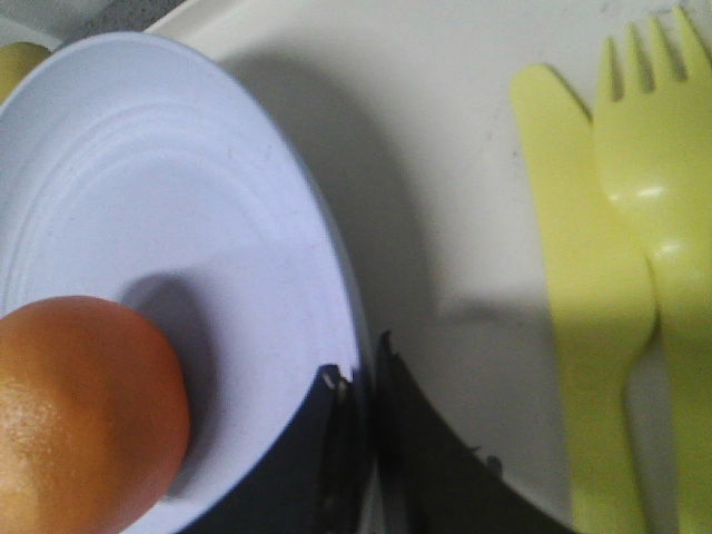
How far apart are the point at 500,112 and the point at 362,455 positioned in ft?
0.32

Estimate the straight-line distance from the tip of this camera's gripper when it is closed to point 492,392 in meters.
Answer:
0.04

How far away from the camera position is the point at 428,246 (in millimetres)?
155

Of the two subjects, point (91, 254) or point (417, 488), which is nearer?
point (417, 488)

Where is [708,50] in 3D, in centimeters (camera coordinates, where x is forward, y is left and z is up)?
(11.5, -7.4, 4.2)

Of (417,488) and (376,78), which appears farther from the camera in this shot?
(376,78)

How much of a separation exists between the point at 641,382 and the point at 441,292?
0.173 feet

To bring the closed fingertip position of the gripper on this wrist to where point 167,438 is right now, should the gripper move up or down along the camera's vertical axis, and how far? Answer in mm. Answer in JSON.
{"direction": "down", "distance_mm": 20}

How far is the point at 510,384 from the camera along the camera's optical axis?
0.13 meters

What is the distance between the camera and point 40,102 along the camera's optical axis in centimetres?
19.5

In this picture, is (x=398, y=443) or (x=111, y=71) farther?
(x=111, y=71)

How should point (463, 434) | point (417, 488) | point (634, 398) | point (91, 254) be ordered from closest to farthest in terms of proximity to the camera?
point (417, 488) < point (634, 398) < point (463, 434) < point (91, 254)

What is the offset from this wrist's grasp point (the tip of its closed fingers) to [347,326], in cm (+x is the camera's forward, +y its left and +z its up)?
(0.1, 0.4, 1.6)

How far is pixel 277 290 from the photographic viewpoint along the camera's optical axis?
0.15m

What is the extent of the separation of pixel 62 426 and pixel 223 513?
0.299 feet

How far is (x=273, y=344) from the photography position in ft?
0.51

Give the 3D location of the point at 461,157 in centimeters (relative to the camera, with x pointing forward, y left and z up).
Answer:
(15.4, -3.0, 2.7)

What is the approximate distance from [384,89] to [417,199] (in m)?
0.04

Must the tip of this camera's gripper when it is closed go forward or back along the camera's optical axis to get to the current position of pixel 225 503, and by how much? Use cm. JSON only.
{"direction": "back", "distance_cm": 4.8}

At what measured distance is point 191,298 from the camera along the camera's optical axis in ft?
0.58

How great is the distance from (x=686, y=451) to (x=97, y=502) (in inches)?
5.27

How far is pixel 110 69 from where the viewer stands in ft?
0.58

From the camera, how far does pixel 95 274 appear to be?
0.669 feet

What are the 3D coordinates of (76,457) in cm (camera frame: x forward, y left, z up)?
(13.6, 6.8, -5.0)

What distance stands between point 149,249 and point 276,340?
65 millimetres

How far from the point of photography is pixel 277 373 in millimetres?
152

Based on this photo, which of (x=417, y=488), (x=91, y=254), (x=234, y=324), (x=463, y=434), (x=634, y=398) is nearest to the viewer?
(x=417, y=488)
